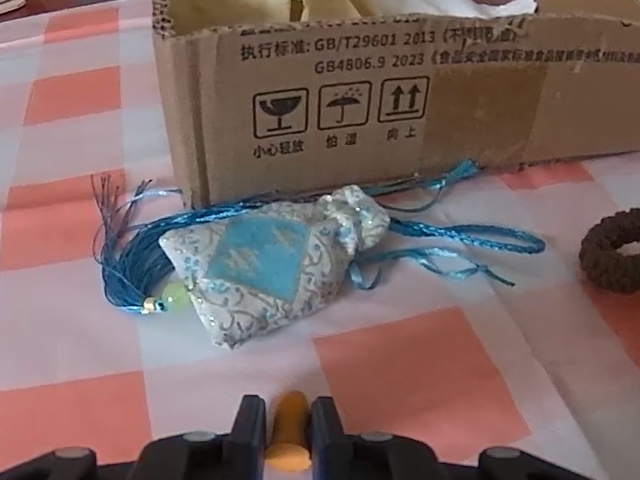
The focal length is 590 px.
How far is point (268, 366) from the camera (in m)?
0.186
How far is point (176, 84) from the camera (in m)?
0.187
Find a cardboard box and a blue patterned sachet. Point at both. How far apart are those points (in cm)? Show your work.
Cardboard box: pixel (532, 98), depth ≈ 22.9 cm
Blue patterned sachet: pixel (265, 270), depth ≈ 18.9 cm
Difference in the image plane ≈ 13.5 cm
Depth difference = 22.9 - 18.9 = 4.0 cm
Straight-line distance = sqrt(difference in the image plane^2 + depth difference^2) = sqrt(13.5^2 + 4.0^2) = 14.1 cm
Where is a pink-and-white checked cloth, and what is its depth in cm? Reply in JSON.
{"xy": [45, 310], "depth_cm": 19.9}
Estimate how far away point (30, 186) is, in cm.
24.8
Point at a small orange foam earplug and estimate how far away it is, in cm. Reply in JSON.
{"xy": [289, 425], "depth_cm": 13.7}
